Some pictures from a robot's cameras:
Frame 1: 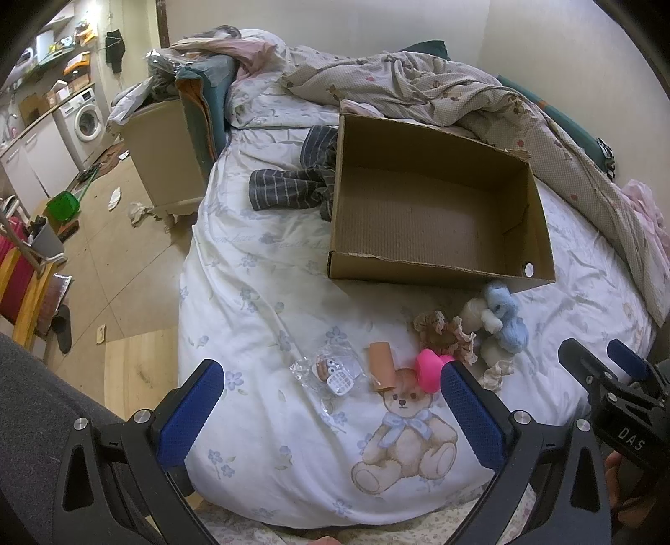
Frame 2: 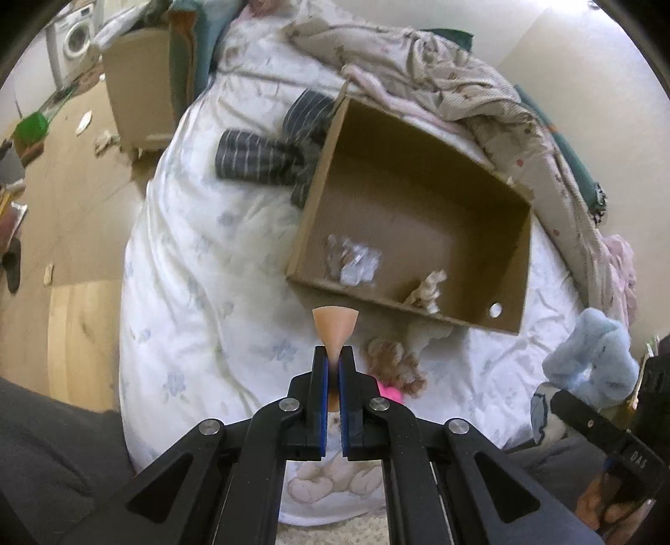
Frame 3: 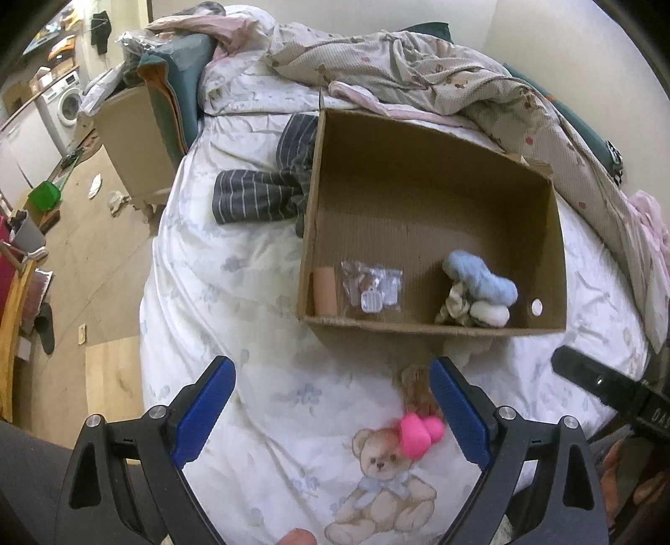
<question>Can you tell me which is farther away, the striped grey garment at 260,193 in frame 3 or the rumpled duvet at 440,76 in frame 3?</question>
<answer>The rumpled duvet lies farther out.</answer>
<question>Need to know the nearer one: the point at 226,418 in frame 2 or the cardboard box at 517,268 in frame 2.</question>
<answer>The point at 226,418 in frame 2 sits closer.</answer>
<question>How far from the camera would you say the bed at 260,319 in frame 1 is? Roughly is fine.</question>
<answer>It's about 28 cm away.</answer>
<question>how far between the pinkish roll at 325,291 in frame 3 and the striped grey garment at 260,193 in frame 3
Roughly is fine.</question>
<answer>They're about 16 cm apart.</answer>
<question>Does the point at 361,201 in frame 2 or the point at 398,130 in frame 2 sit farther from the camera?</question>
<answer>It would be the point at 361,201 in frame 2.</answer>
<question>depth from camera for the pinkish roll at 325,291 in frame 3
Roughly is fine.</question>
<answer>Approximately 27 cm.</answer>
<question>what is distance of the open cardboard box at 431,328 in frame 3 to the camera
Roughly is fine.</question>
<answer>Around 18 cm.</answer>
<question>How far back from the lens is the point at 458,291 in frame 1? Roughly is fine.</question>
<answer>Around 32 cm.</answer>
